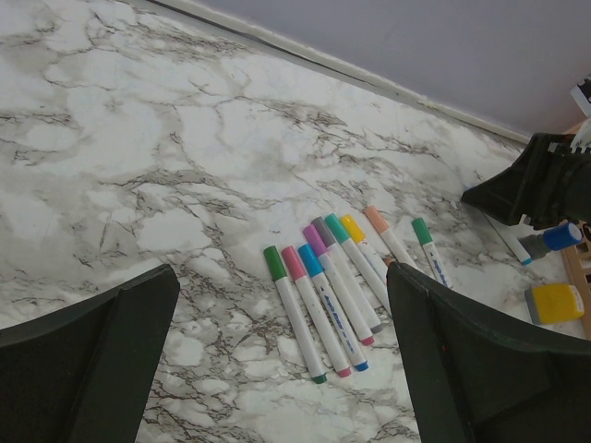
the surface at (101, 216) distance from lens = 28.5 cm
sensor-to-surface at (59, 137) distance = 29.6 cm
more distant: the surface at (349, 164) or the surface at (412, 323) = The surface at (349, 164)
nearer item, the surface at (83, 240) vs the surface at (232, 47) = The surface at (83, 240)
